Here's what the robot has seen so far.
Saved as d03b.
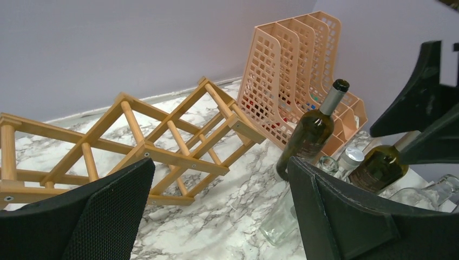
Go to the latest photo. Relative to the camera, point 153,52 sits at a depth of 65.1 cm.
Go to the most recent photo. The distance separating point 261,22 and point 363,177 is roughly 58.4 cm.
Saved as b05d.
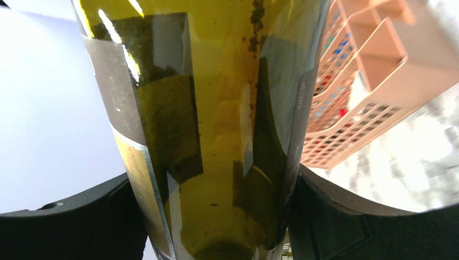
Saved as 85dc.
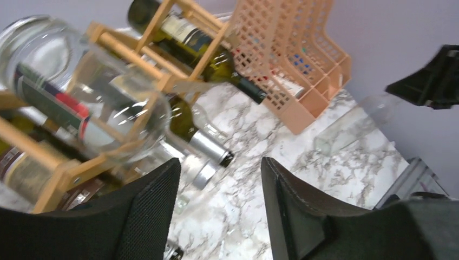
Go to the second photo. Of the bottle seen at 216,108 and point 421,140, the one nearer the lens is the bottle seen at 216,108.
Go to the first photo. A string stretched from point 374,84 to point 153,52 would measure 72.2 cm.
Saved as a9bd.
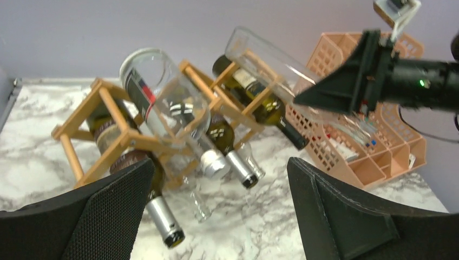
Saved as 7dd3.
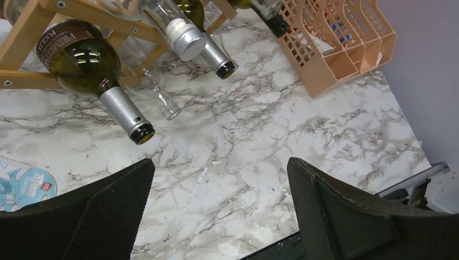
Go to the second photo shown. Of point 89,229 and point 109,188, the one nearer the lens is point 89,229.
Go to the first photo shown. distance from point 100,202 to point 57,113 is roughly 67.8 cm
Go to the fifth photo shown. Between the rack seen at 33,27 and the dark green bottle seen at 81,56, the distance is 4.4 cm.
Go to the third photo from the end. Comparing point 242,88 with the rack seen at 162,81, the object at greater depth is point 242,88.
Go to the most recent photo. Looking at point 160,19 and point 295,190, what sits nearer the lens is point 295,190.
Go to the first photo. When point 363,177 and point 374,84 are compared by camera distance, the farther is point 374,84.
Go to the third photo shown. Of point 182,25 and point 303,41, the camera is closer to point 182,25.
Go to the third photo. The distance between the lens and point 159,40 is 41.3 cm.
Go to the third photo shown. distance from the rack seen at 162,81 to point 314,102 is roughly 46.3 cm
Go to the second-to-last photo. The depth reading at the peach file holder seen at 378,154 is 61.9 cm.
